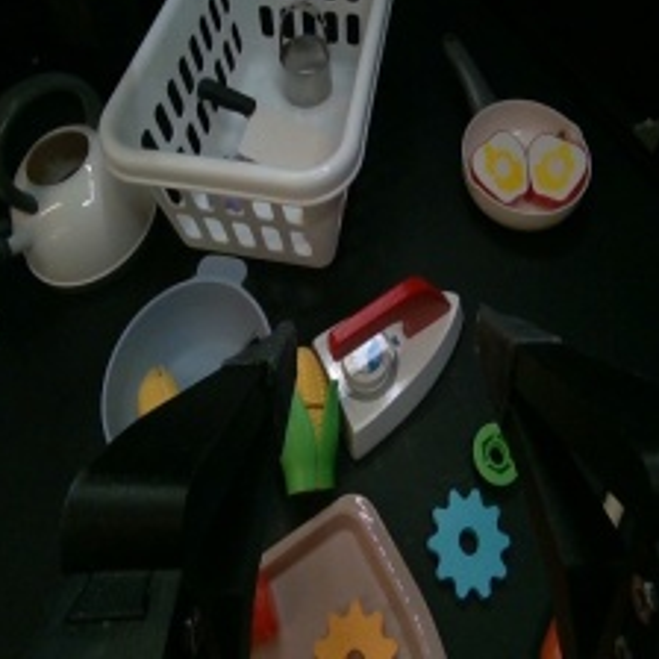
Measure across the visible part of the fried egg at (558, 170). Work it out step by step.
Actual span ≈ 4.9 cm
Opposite edges: (531, 170), (586, 170)
Span in pixels = 586 - 531 = 55 px
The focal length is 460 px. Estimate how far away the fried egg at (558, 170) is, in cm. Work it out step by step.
Depth = focal length * actual span / span in pixels = 460 * 4.9 / 55 = 41.0 cm
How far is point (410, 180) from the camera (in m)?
0.47
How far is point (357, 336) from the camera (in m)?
0.32
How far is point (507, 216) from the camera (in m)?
0.41
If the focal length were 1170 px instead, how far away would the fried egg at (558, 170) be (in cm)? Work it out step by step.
Depth = focal length * actual span / span in pixels = 1170 * 4.9 / 55 = 104.2 cm
